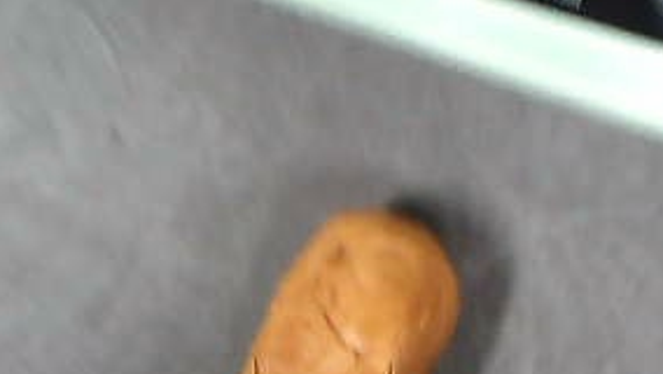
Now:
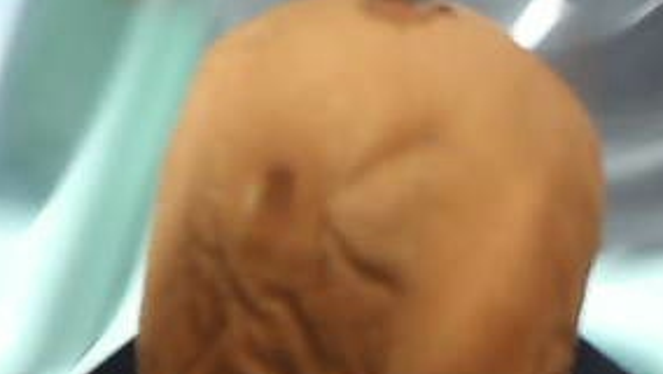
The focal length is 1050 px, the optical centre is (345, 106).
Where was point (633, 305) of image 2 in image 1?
out of view
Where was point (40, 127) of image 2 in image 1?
out of view
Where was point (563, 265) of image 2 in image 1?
moved
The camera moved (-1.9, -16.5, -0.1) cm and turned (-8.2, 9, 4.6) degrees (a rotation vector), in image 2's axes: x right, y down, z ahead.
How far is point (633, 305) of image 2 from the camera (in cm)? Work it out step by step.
Match in image 1: out of view, so can't triangulate
Depth by eye ≈ 26.4 cm
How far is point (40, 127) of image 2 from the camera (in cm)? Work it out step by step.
Match in image 1: out of view, so can't triangulate
Depth by eye ≈ 25.5 cm
